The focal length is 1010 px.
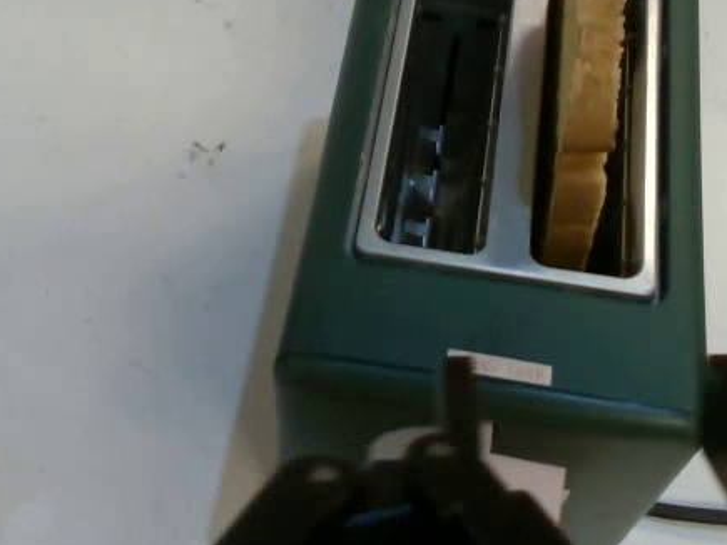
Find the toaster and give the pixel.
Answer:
[378,249]

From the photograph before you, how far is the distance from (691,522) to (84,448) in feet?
0.844

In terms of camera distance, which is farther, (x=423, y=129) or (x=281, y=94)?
(x=281, y=94)

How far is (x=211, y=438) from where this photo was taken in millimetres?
440

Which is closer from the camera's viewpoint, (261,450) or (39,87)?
(261,450)

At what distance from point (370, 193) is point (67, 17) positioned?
0.312 metres

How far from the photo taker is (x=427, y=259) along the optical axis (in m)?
0.303

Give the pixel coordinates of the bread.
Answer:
[592,81]

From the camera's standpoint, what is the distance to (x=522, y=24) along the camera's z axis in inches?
13.90

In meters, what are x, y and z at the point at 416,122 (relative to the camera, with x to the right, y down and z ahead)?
(0.023, -0.065, 0.434)

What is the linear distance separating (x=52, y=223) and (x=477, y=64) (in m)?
0.218

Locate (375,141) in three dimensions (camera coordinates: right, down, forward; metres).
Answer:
(0.004, -0.043, 0.327)

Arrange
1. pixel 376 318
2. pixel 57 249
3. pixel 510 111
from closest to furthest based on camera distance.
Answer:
1. pixel 376 318
2. pixel 510 111
3. pixel 57 249

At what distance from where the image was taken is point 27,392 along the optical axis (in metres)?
0.449

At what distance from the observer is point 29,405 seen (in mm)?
446

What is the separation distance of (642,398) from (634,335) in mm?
20

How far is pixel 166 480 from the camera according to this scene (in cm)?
43.1

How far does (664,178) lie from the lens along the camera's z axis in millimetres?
324

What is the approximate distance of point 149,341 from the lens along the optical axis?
18.19 inches
